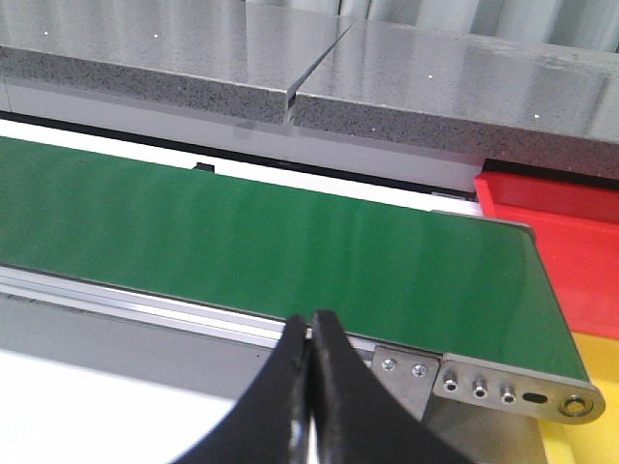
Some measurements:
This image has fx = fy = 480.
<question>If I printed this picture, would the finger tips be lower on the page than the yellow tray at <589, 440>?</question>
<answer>no</answer>
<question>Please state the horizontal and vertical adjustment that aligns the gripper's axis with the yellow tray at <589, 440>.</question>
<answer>right by 17 cm; down by 16 cm</answer>
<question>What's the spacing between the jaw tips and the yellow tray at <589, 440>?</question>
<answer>26 cm</answer>
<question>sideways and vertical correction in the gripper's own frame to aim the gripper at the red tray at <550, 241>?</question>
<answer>right by 24 cm; down by 12 cm</answer>
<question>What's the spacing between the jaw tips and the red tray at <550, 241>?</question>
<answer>44 cm</answer>
